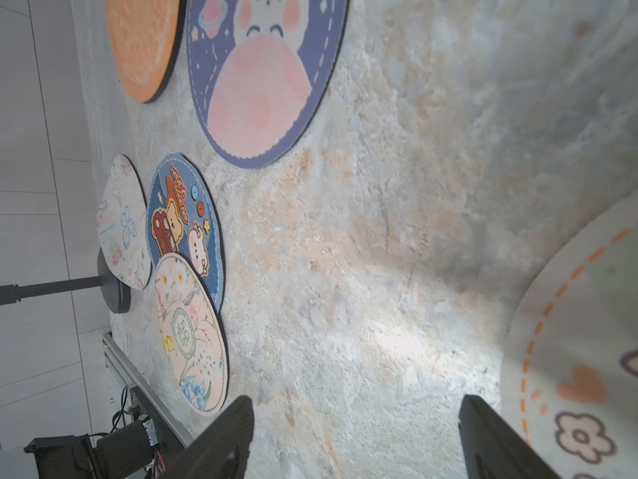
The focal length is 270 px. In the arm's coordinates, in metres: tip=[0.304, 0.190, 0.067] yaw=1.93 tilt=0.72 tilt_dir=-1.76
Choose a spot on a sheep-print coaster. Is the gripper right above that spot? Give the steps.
Sheep-print coaster: pixel (262, 47)
Spot straight below the gripper: (422, 345)
Offset right in the picture: about -0.118 m
Offset up in the picture: about 0.167 m
Picture right, in the arm's axes = (cos(yaw), sin(yaw)) = (cos(1.93), sin(1.93)) = (-0.352, 0.936)
Picture up, in the arm's axes = (-sin(yaw), cos(yaw)) = (-0.936, -0.352)
Move = offset right * picture right + offset up * picture up = -0.118 * (-0.352, 0.936) + 0.167 * (-0.936, -0.352) = (-0.115, -0.169) m
Goal = tip + move = (0.304, 0.190) + (-0.115, -0.169) = (0.189, 0.021) m
Distance to move = sqrt((-0.115)^2 + (-0.169)^2) = 0.204 m
Lined up (within 0.02 m)? 0.204 >= 0.02, so no
